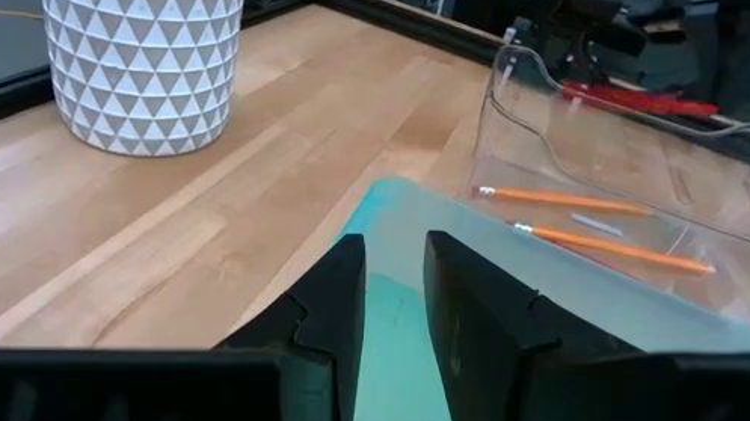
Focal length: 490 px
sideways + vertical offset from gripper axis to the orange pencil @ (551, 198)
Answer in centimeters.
Right by 16.8cm; down by 11.3cm.

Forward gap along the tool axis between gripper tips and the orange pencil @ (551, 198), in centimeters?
30.3cm.

